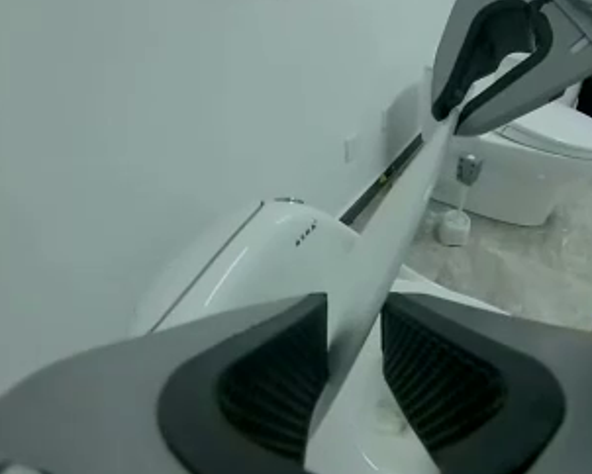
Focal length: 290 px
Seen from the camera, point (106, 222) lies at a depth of 0.52 meters.
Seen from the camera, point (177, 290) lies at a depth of 0.36 meters.
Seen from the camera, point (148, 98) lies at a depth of 0.46 meters.
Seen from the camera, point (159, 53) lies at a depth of 0.43 meters.
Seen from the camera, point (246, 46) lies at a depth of 0.53 meters.
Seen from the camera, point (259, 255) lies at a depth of 0.41 meters.
